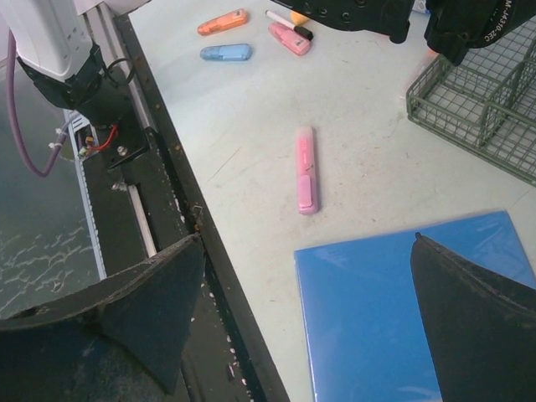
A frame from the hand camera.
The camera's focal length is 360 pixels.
**How far off is the pink highlighter at pixel (x=308, y=207) from whoever took this picture in cm?**
41.6

**In the approach direction, what's the distance between the fingertips and the blue folder at pixel (x=368, y=345) in cm?**
2.8

**Which way is the blue folder at pixel (x=368, y=345) from the gripper, left or right?**
right

